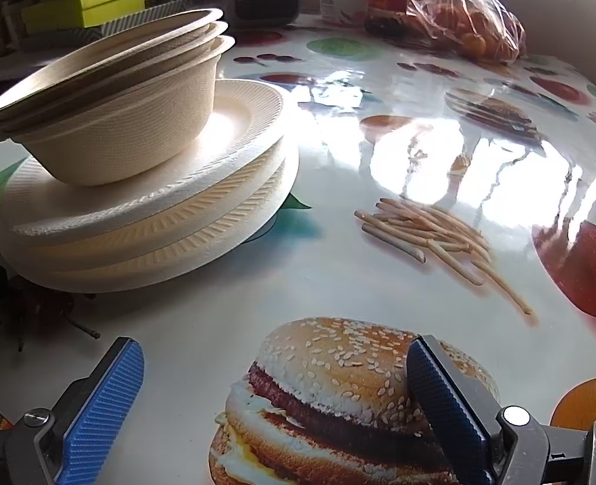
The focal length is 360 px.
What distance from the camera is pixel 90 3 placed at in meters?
0.43

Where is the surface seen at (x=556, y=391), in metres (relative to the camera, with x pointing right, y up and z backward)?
(0.104, -0.058, -0.108)

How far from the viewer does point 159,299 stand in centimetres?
13.5

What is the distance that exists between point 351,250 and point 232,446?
95 millimetres

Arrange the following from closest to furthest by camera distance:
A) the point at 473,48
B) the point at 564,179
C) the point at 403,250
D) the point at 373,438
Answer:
the point at 373,438, the point at 403,250, the point at 564,179, the point at 473,48

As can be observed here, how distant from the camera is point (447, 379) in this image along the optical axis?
0.285 ft

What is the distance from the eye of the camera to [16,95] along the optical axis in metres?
0.14

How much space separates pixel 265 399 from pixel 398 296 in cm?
6.6

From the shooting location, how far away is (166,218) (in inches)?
4.77

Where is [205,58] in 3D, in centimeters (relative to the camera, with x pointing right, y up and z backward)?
(-3.6, 7.3, -12.8)

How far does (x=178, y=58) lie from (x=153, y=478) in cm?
14.4

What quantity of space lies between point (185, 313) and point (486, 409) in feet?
0.35

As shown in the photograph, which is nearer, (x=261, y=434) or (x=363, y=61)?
(x=261, y=434)

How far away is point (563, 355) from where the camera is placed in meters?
0.12

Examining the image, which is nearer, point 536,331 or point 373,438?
point 373,438

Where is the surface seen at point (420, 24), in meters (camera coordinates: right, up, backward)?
(0.188, 0.322, -0.448)

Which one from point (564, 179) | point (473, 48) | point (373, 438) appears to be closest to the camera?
point (373, 438)

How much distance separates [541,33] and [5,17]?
3.997 feet

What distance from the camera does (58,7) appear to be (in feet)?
1.43

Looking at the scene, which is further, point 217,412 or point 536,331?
point 536,331

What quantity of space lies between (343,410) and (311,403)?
0.035ft

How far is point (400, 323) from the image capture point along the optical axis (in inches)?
5.21

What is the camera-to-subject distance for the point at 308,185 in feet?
0.62
